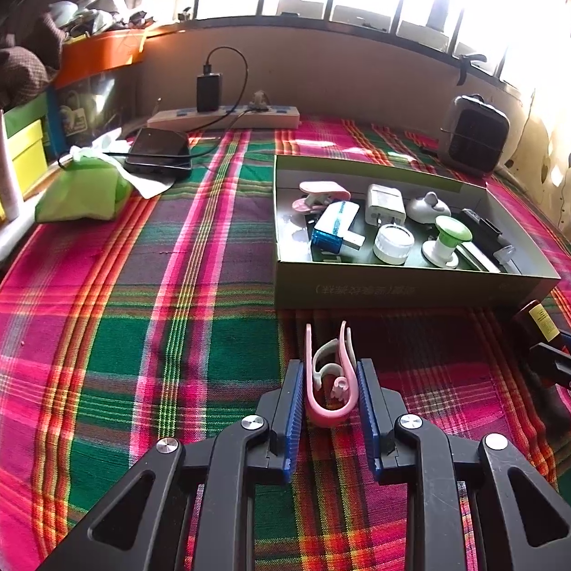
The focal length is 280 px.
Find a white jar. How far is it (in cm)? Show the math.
Location: (392, 243)
Edges: (376, 236), (409, 251)
Span in pixels = √((409 - 376)² + (251 - 236)²) = 36 px
Actual span ≈ 2.7 cm
Depth = focal length · actual span / span in pixels = 280 · 2.7 / 36 = 21.0 cm
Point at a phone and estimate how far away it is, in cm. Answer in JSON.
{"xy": [159, 151], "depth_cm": 24.5}
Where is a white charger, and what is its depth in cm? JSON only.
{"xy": [386, 204], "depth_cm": 22.5}
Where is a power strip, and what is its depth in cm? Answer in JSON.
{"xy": [223, 117], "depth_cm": 35.4}
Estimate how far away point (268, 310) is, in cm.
16.1
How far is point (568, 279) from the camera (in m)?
0.264
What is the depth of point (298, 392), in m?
0.096
